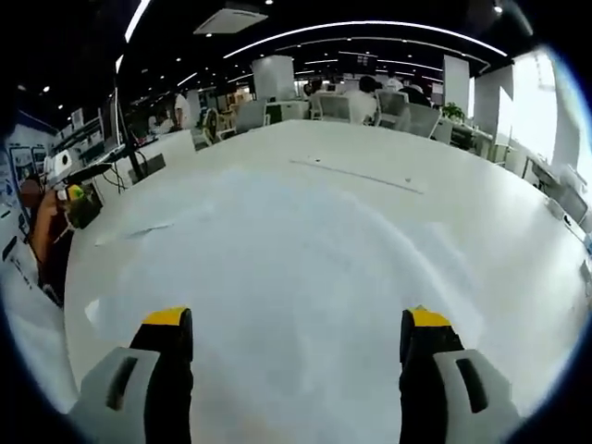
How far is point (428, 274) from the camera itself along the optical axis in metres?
0.16

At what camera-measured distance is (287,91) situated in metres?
5.63

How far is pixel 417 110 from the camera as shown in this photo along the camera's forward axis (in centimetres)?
78.7

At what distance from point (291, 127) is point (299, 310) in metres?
0.83

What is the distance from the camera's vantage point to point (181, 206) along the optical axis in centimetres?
30.8

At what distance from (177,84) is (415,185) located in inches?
274.20

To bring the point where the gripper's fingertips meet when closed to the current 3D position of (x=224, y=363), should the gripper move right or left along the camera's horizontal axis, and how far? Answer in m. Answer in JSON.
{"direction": "left", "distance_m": 0.066}

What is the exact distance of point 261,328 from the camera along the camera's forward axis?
0.457 feet

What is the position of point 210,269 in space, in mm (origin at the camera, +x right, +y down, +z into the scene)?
(-93, 48, 192)

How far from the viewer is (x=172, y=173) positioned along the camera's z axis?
48.0cm

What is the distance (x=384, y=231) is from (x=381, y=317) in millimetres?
112

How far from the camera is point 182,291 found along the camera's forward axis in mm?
169

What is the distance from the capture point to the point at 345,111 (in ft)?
6.19

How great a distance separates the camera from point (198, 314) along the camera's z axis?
14.9 centimetres

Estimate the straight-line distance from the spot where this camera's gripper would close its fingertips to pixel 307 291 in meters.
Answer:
0.04

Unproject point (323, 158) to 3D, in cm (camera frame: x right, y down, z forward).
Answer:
(6.2, -15.2, 42.8)

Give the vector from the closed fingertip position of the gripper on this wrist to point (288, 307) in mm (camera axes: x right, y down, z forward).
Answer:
(-18, 15, 27)

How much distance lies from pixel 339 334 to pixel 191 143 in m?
2.26

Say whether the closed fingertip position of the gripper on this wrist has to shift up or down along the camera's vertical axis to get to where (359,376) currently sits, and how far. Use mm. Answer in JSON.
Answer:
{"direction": "down", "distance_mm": 51}

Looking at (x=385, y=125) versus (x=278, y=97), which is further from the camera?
(x=278, y=97)

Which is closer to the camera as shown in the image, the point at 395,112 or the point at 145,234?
the point at 145,234

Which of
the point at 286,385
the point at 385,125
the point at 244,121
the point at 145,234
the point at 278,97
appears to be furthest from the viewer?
the point at 278,97

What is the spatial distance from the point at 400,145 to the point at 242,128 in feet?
7.16

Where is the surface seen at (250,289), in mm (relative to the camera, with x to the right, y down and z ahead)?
(-43, 60, 171)

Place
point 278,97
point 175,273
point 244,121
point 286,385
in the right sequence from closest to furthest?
point 286,385 → point 175,273 → point 244,121 → point 278,97

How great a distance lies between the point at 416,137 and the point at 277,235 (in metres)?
0.75

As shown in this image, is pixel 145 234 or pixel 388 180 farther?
pixel 388 180
